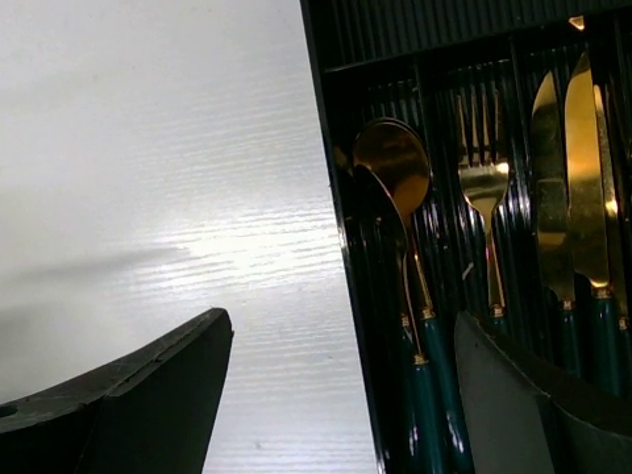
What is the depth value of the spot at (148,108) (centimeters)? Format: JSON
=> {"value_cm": 31.0}
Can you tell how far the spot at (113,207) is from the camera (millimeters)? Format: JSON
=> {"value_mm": 320}
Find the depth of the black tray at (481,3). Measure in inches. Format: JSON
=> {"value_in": 9.8}
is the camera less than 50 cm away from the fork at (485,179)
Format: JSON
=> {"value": true}
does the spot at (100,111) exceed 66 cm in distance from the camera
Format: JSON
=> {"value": false}
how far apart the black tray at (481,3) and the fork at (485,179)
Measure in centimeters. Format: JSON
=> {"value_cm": 8.6}
